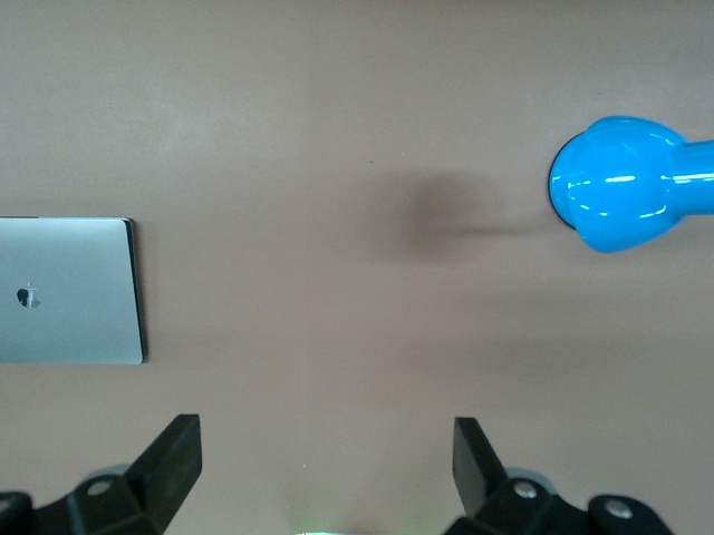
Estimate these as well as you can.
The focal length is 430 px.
Given 90 centimeters, is point (198, 326) nearer the camera than that?
A) No
B) Yes
=> B
Work out how far point (198, 326) is from point (67, 344).
A) 4.6 centimeters
B) 2.3 centimeters
C) 19.2 centimeters
D) 9.4 centimeters
=> C
How far away does point (104, 391) sit from the point where this was shot?
A) 37.1 centimeters
B) 64.2 centimeters
C) 111.0 centimeters
=> B
Estimate the camera's range to point (269, 126).
A) 57.1 centimeters
B) 36.3 centimeters
=> A
what depth is point (393, 220) at
A) 35.1 centimeters
B) 59.4 centimeters
=> B
Looking at this photo, what's the depth of point (67, 344)?
A) 62.0 centimeters
B) 129.0 centimeters
=> A
How far do you reckon point (104, 391) is from point (162, 253)?
A) 12.3 centimeters
B) 23.5 centimeters
C) 6.5 centimeters
D) 44.8 centimeters
=> B
